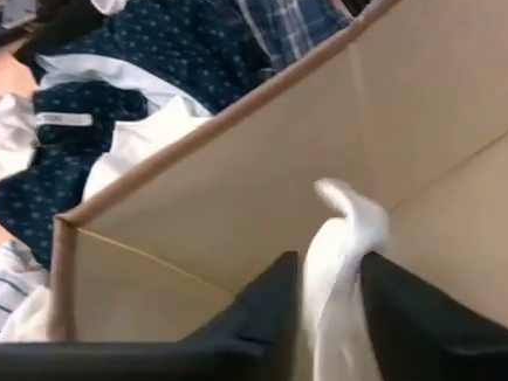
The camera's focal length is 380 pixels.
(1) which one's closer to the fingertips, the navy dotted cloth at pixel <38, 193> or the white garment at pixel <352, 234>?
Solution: white garment
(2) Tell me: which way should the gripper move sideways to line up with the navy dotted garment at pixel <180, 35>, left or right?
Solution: left
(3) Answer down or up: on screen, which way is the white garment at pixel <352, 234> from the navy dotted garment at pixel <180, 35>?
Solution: down
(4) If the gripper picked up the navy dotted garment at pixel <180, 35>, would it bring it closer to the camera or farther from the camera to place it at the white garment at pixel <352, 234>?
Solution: closer
